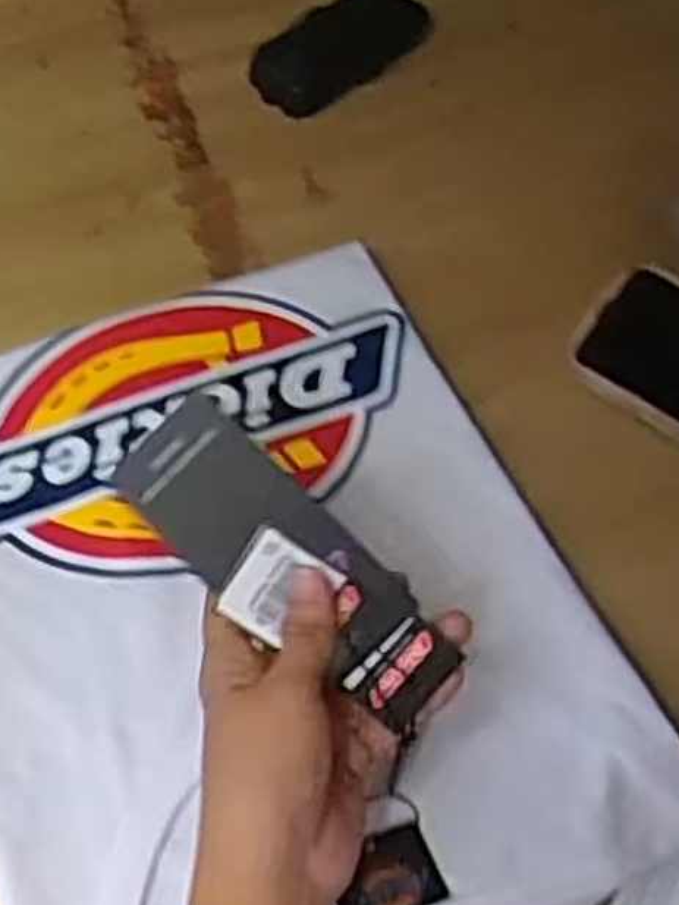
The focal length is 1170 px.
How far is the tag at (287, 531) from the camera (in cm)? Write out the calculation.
Endpoints: (142, 436), (428, 707)
True size ≈ 13.9 cm
Apparent size = √((428 - 142)² + (707 - 436)²) = 394 px
Depth = focal length × true size / apparent size = 1170 × 13.9 / 394 = 41.3 cm
